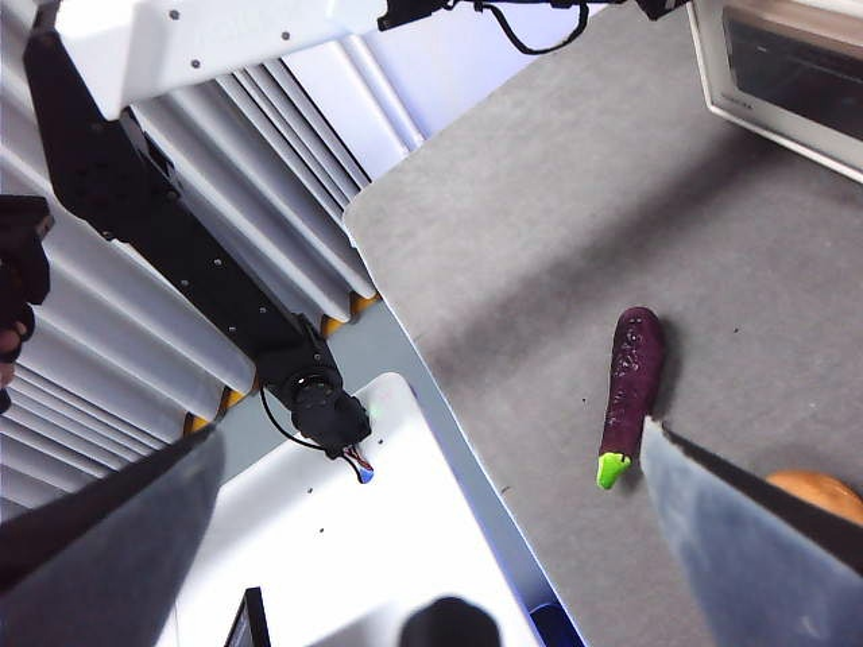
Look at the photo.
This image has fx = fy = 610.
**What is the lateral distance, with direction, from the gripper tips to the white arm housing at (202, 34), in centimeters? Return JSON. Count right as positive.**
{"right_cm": -14.0}

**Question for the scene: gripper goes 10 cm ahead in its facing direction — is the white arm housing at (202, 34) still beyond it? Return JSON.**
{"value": true}

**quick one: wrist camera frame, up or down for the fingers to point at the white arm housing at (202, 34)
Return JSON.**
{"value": "up"}

